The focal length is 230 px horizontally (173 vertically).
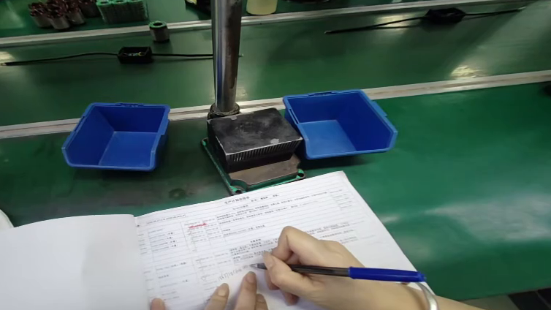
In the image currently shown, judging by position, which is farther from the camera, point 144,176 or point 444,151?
point 444,151

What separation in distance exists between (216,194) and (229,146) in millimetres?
97

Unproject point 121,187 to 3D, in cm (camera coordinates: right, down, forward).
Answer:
(-21.5, 5.7, 27.4)

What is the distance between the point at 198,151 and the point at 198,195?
0.099 m

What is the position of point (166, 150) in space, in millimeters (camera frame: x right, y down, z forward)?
(-172, -13, 339)

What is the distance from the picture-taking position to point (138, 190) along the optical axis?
27.6cm

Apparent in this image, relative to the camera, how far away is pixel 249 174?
0.977ft

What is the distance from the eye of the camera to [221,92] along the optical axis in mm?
323

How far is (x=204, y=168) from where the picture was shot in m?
0.324

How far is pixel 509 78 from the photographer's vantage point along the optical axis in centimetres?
61.1

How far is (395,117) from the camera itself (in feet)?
1.516

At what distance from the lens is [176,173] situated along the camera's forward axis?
1.012 feet

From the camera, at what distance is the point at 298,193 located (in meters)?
0.303

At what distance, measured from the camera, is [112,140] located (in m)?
0.328

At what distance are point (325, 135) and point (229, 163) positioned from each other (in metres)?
0.199

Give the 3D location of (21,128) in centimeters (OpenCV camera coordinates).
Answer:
(-43.2, -7.0, 30.9)

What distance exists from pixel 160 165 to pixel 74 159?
0.113 m

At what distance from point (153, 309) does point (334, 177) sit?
288 millimetres

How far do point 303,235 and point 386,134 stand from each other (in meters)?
0.227
